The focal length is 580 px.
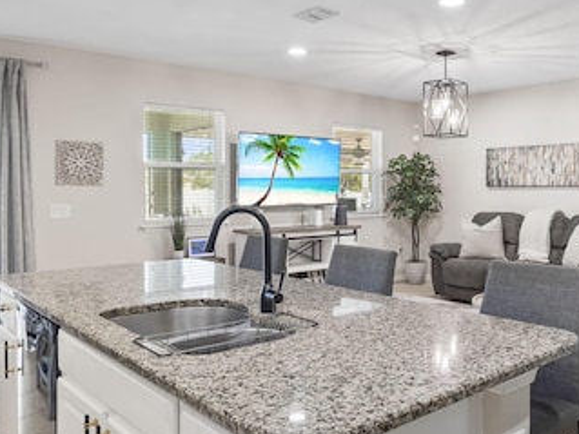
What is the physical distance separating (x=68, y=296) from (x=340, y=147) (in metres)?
5.05

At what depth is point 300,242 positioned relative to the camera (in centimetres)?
657

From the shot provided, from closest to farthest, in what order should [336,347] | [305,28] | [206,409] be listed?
[206,409] → [336,347] → [305,28]

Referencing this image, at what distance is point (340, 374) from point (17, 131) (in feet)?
14.4

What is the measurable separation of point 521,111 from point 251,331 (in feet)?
18.8

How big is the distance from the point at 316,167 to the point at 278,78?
3.61 ft

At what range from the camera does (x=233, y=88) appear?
618 centimetres

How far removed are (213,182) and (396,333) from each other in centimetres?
476

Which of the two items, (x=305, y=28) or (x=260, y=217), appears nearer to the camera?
(x=260, y=217)

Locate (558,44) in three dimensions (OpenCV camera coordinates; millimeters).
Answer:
(2241, -1439, 4481)

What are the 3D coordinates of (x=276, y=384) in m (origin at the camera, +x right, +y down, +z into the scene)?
(-0.02, 0.35, 1.23)

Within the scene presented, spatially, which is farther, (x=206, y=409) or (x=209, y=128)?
(x=209, y=128)

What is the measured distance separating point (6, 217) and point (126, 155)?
114 cm

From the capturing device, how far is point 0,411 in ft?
9.92

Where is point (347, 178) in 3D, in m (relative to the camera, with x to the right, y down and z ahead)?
(0.78, -0.50, 7.42)

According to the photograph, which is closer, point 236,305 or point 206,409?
point 206,409

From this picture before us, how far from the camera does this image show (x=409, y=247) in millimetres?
7873

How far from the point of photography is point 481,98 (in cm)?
701

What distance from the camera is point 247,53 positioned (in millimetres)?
5235

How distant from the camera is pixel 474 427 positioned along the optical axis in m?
1.31

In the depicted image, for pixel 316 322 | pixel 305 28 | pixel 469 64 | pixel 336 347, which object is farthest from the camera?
pixel 469 64

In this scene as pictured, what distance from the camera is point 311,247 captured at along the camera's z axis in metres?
6.59

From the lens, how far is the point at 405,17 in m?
3.90
